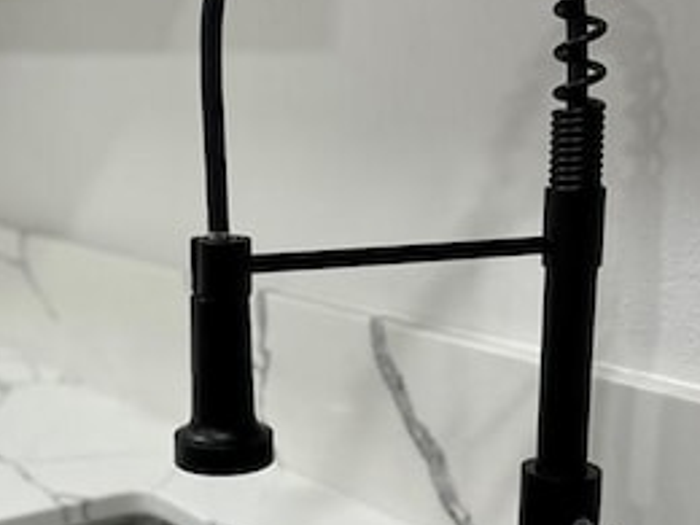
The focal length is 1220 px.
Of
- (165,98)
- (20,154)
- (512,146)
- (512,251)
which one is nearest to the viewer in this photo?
(512,251)

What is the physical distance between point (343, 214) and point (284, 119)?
3.9 inches

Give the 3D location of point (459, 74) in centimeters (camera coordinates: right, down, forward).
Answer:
(7, -12, 80)

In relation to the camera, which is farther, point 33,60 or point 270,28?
point 33,60

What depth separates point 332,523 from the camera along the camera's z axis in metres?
0.86

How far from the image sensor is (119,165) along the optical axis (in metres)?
1.15

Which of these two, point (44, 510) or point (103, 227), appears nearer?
point (44, 510)

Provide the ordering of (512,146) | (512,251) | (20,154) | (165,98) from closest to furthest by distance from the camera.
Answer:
1. (512,251)
2. (512,146)
3. (165,98)
4. (20,154)

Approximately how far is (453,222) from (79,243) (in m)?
0.52

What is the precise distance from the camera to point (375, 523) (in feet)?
2.82

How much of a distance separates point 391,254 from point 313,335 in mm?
306

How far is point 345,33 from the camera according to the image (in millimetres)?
884

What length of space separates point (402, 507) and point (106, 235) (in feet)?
1.53

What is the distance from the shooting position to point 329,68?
901 mm

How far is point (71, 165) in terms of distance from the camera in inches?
48.1

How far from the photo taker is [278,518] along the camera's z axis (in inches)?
34.1

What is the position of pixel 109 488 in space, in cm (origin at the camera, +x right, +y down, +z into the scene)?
(-19, 17, 92)

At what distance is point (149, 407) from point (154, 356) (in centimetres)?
5

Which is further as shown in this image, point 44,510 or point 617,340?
point 44,510

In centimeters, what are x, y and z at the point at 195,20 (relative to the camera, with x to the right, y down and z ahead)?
(-13, -20, 104)

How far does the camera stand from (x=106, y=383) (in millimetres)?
1167

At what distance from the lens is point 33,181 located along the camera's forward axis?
129 centimetres

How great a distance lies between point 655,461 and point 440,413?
16 cm
